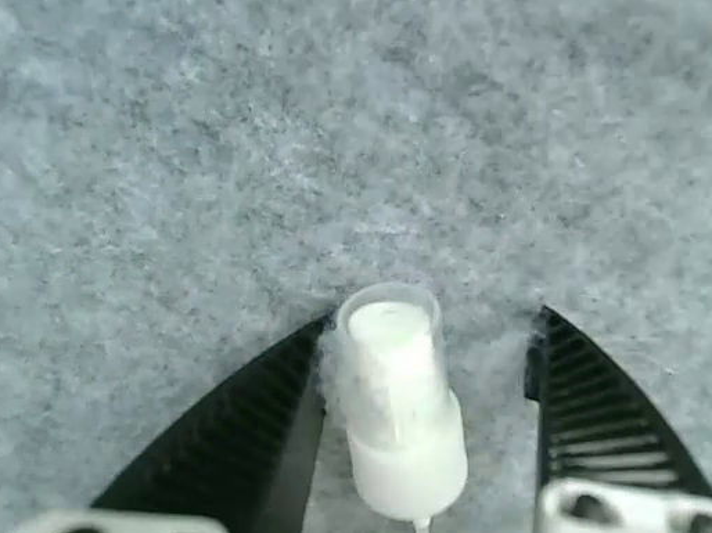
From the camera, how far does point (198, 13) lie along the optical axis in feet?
0.34

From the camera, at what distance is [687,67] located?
4.30 inches

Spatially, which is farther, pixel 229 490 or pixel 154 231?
pixel 154 231

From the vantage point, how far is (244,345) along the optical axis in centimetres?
12.8

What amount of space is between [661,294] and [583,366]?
3.1 cm

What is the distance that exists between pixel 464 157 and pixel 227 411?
0.06 metres

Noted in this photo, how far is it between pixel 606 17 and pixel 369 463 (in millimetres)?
91

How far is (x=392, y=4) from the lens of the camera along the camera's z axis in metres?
0.10

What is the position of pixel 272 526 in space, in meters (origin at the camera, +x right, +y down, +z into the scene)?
(-0.012, 0.037, 0.090)

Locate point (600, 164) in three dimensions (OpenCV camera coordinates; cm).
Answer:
(4.6, -1.9, 11.5)

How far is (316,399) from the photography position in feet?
0.39

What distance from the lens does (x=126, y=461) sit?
13.9 cm

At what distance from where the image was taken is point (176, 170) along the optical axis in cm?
11.5

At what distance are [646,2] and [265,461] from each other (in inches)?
3.87

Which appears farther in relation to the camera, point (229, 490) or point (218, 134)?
point (218, 134)

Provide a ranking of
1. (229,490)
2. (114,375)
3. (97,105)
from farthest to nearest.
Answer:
(114,375) → (97,105) → (229,490)

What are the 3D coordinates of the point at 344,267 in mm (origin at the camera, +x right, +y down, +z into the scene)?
(-2, 0, 122)

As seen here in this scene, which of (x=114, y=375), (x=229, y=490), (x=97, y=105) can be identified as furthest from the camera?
(x=114, y=375)

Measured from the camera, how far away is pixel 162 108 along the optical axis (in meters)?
0.11

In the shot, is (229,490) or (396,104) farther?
(396,104)

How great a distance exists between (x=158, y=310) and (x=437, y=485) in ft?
0.21

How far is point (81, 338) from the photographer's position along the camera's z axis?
0.13 metres

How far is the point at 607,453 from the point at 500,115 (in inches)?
2.33
